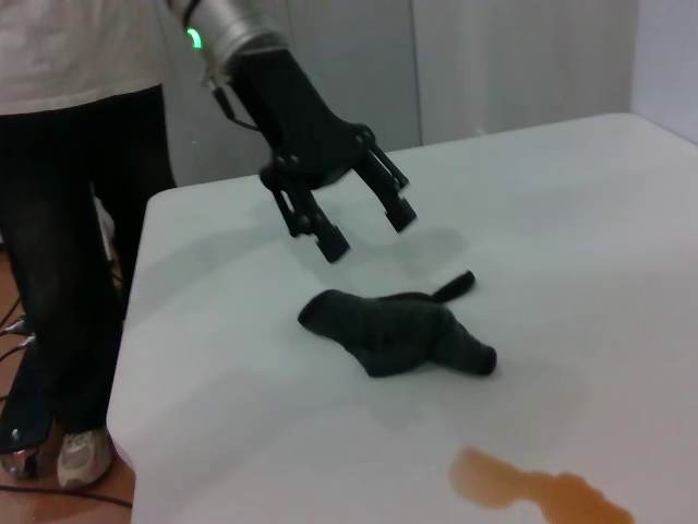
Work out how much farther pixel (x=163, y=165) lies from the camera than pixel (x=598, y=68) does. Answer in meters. 0.332
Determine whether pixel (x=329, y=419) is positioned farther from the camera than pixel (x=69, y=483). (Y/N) N
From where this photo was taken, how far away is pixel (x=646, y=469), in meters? 0.357
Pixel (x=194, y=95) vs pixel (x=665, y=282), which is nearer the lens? pixel (x=665, y=282)
